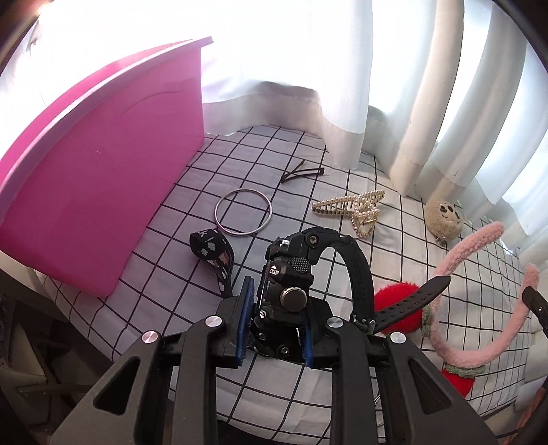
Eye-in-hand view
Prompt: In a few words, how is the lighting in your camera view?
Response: Bright, with light coming through the curtains

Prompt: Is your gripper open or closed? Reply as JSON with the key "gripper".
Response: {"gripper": "open"}

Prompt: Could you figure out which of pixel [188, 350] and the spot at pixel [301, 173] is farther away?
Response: The spot at pixel [301, 173]

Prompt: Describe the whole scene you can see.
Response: Your gripper is above a white surface with a dark grid pattern, with a black strap-like object looping up near its fingers. Scattered around are a metallic ring, a gold claw-shaped clip, small dark items, a fuzzy pink band and some red objects. A large pink panel or box stands on the left, and pale sheer curtains hang at the back.

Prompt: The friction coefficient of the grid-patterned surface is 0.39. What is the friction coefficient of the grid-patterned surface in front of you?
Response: The grid-patterned surface has a friction coefficient of 0.39.

